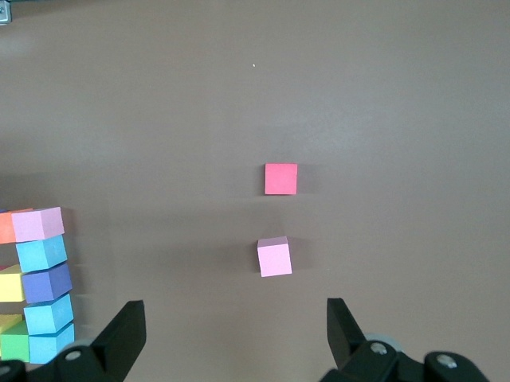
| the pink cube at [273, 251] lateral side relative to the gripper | Right. |
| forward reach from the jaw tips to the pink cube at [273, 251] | 424 millimeters. |
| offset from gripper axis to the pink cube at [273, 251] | Right 47 millimeters, then down 104 millimeters. |
